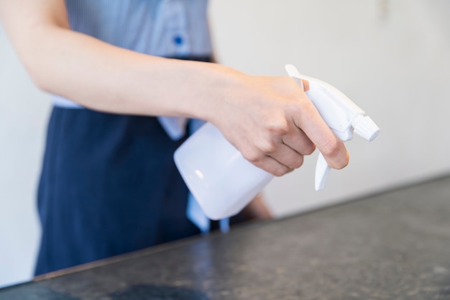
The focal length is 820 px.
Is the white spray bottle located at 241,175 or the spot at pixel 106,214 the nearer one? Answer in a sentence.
The white spray bottle located at 241,175 sits closer.
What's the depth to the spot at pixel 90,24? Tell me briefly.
Estimated at 86.4 cm.
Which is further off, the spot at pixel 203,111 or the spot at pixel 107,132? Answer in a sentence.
The spot at pixel 107,132, it's more distant.
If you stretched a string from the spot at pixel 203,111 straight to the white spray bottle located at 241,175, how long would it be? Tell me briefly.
7.4 cm
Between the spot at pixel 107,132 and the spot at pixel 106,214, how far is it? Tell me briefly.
Looks like 10.2 cm.
